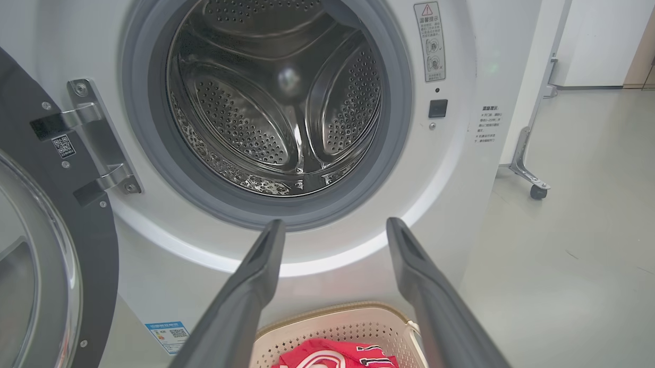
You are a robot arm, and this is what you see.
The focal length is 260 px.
Please determine whether the surface at x=181, y=155 is closer to the camera than the surface at x=91, y=71. Reply YES or NO. NO
Estimate the real-world distance between the surface at x=85, y=106 and the surface at x=490, y=92. Around 453 mm.
What distance is the surface at x=490, y=92 from the camera at? Its depth is about 297 mm.
how far is it the surface at x=91, y=71 to the surface at x=362, y=177 About 330 mm, straight-line.
Which is further off, the surface at x=85, y=106 or the surface at x=302, y=319? the surface at x=302, y=319
What is the depth value of the surface at x=441, y=207? Its depth is about 373 mm.
Depth reading at the surface at x=362, y=177? Approximately 357 mm.
